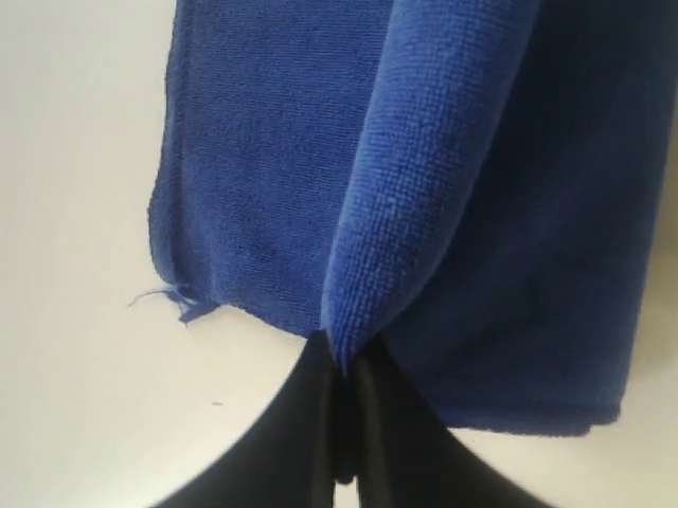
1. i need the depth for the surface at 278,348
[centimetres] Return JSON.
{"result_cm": 22.1}
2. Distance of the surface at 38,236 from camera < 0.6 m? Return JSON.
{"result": true}
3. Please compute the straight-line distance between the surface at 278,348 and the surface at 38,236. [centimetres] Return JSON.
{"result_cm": 16.5}
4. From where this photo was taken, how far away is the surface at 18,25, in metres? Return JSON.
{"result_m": 0.304}
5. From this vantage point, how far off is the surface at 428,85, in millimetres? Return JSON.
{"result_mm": 102}
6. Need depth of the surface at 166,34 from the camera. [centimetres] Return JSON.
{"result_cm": 24.8}
